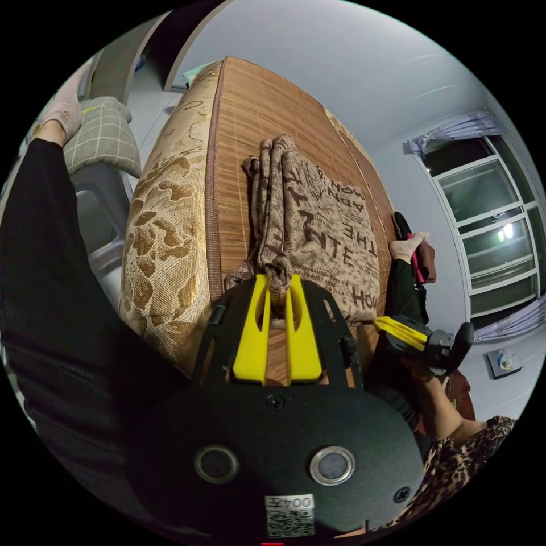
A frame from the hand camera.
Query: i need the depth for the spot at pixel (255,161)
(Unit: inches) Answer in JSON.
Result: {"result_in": 9.6}
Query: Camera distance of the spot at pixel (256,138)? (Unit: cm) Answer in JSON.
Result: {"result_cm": 30.9}
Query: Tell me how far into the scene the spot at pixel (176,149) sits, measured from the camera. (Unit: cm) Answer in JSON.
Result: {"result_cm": 20.6}
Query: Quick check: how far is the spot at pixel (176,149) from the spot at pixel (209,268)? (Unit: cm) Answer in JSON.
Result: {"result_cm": 24.7}
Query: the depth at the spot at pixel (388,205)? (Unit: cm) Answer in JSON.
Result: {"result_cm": 125.4}
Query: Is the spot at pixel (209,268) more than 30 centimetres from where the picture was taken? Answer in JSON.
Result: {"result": false}
